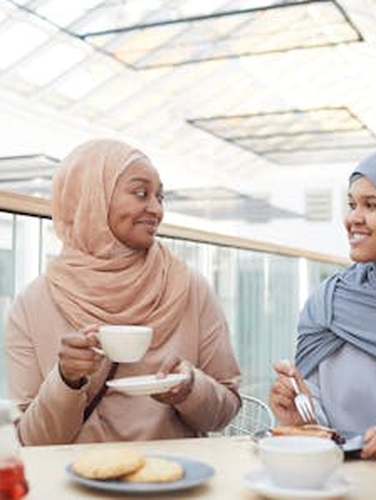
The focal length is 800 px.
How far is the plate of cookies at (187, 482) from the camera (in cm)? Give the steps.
Opposite edges: (65, 473), (214, 473)
True size ≈ 19.2 cm
Size in pixels = 214 − 65 = 149 px
Depth = focal length × true size ÷ size in pixels = 800 × 19.2 ÷ 149 = 103.1 cm
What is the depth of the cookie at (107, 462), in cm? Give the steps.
Opposite edges: (70, 467), (145, 461)
True size ≈ 9.7 cm
Size in pixels = √((145 − 70)² + (467 − 461)²) = 75 px
Depth = focal length × true size ÷ size in pixels = 800 × 9.7 ÷ 75 = 103.5 cm
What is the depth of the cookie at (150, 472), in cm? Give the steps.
Opposite edges: (125, 476), (183, 476)
True size ≈ 7.5 cm
Size in pixels = 183 − 125 = 58 px
Depth = focal length × true size ÷ size in pixels = 800 × 7.5 ÷ 58 = 103.4 cm
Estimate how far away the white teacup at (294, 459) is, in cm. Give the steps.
Opposite edges: (258, 459), (342, 461)
True size ≈ 10.2 cm
Size in pixels = √((342 − 258)² + (461 − 459)²) = 84 px
Depth = focal length × true size ÷ size in pixels = 800 × 10.2 ÷ 84 = 97.1 cm
